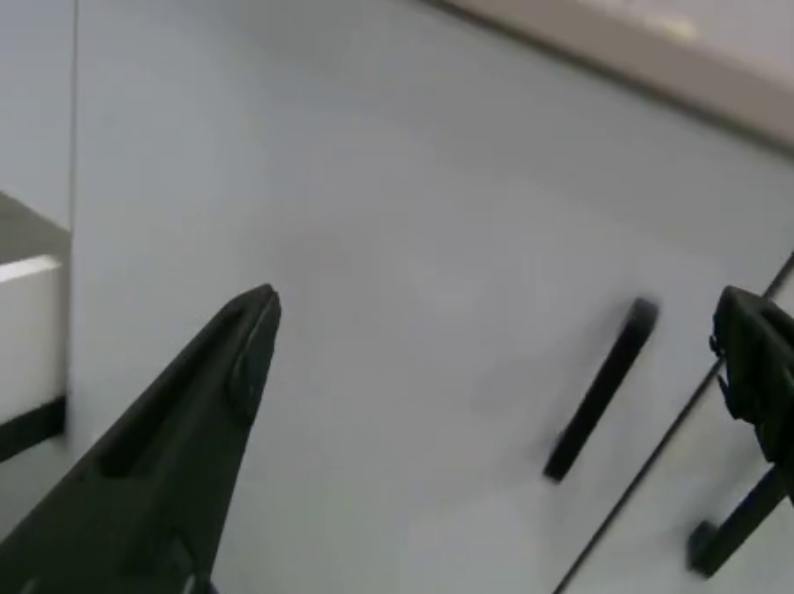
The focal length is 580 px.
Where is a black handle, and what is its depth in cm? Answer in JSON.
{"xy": [596, 416], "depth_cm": 26.5}
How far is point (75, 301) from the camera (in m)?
0.417
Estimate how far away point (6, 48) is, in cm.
35.5
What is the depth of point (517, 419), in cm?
31.0
